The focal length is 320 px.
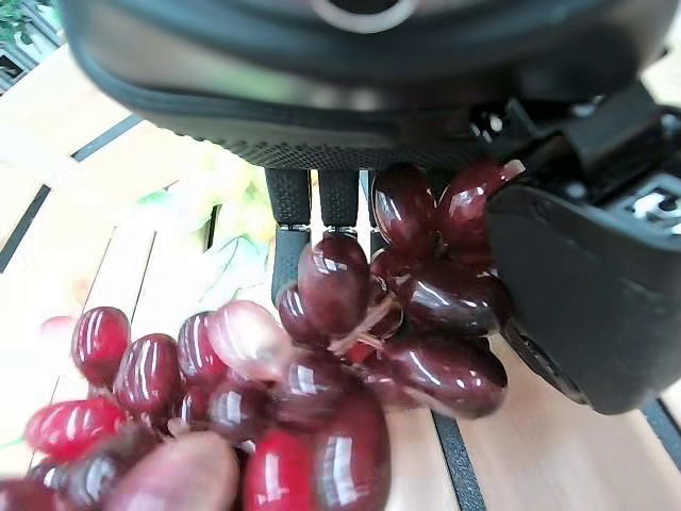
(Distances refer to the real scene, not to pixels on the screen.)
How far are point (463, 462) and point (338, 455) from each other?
64 mm

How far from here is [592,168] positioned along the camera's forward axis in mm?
50

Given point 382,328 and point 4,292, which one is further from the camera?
point 4,292

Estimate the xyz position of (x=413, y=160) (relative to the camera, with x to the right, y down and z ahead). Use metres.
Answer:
(0.014, -0.026, 0.079)

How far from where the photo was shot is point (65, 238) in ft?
0.935

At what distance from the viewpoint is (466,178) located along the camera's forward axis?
0.084 meters

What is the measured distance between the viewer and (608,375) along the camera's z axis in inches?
2.43

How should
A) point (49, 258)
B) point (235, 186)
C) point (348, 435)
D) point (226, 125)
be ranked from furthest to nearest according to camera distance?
1. point (49, 258)
2. point (235, 186)
3. point (348, 435)
4. point (226, 125)

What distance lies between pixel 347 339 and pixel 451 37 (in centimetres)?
7.0

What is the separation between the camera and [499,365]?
0.281 ft

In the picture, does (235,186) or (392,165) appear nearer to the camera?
(392,165)

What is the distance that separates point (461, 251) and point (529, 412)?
0.069m

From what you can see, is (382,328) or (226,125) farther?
(382,328)

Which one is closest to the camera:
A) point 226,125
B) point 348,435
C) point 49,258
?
point 226,125

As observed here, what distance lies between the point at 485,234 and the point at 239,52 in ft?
0.211

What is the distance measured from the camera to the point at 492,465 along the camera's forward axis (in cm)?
11.3

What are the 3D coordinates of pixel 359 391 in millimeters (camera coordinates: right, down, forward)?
(1, 33, 87)

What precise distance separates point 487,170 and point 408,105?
36mm

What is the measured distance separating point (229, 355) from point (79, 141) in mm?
331

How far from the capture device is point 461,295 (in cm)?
8.0

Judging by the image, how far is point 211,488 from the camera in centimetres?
7.0

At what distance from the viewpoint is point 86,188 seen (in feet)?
1.029

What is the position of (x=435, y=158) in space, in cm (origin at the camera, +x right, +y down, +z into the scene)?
(1.9, -2.7, 7.8)
